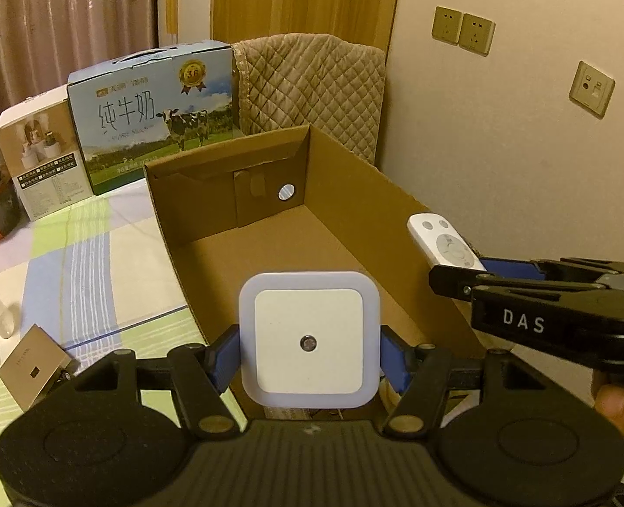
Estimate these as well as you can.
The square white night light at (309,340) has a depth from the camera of 5.4 in.
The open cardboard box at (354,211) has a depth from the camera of 14.9 in.
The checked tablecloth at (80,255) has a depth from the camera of 14.5 in.
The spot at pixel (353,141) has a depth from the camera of 32.7 in.
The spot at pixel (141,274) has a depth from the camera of 14.3 in.
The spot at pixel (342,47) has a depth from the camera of 25.8 in.
